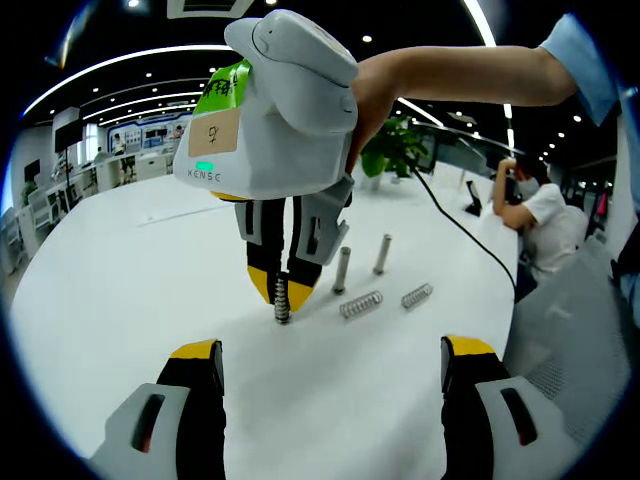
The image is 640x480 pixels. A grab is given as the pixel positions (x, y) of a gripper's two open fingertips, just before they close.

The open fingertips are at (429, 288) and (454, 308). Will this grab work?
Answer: No

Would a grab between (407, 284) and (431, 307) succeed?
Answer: Yes

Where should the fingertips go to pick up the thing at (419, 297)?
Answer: [[407, 289], [426, 305]]

